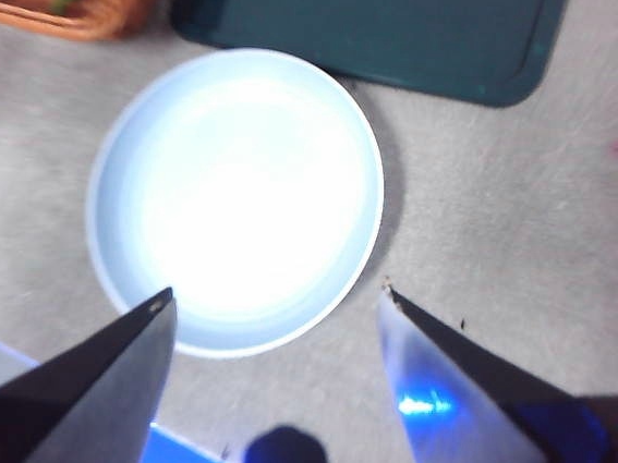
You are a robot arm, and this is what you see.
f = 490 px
Operator question: how far should I jog the arm left/right and up/down to center on the tray located at (378, 11)? Answer in centimetres. Roughly is fine. Return JSON. Positive means right and up.
Answer:
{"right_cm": 7, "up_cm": 7}
I'd like the distance from the camera to the tray located at (378, 11). Answer in centimetres. Roughly is fine. Return JSON.
Answer:
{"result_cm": 33}
Give the lateral move that would center the gripper on the plate located at (117, 262). Answer in centimetres. Roughly is fine. Return JSON. Use signs: + is right.
Answer:
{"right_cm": -11}
Is the gripper going to be short of the plate located at (117, 262) even after moving 9 centimetres in the direction it points? Return JSON.
Answer:
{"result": true}
